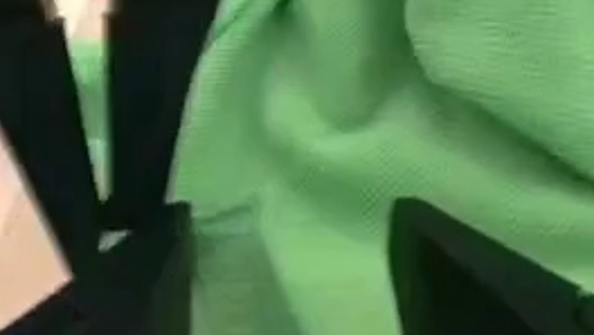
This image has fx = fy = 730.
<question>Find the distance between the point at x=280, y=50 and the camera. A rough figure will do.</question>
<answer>In this image, the depth of the point at x=280, y=50 is roughly 25 cm.</answer>
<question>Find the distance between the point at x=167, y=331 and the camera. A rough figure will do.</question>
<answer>In this image, the depth of the point at x=167, y=331 is roughly 8 cm.</answer>
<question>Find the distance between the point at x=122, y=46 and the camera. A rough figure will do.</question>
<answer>In this image, the depth of the point at x=122, y=46 is roughly 10 cm.</answer>
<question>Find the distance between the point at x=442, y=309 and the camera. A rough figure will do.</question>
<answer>In this image, the depth of the point at x=442, y=309 is roughly 9 cm.</answer>
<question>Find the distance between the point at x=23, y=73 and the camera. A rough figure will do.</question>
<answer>In this image, the depth of the point at x=23, y=73 is roughly 10 cm.</answer>
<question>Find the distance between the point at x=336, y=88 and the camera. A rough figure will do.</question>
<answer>In this image, the depth of the point at x=336, y=88 is roughly 23 cm.</answer>
